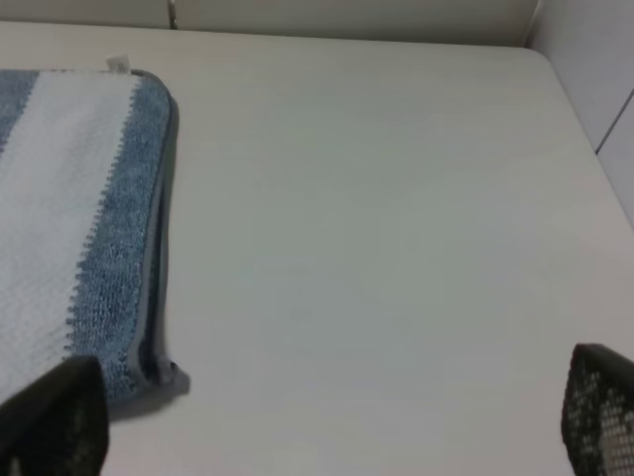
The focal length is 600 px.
Looking at this photo, what's the depth of the point at column 99, row 229? I need it in cm.
Answer: 44.5
Tell me the distance from the viewpoint to the point at column 219, row 268. I need it in cm.
Answer: 45.4
Quick check: how far is the point at column 101, row 68 from the point at column 219, row 268? I need it in cm.
Answer: 26.8
What is the direct line distance between the point at column 395, row 391 and the point at column 405, row 405? I need it in cm.
Answer: 1.1
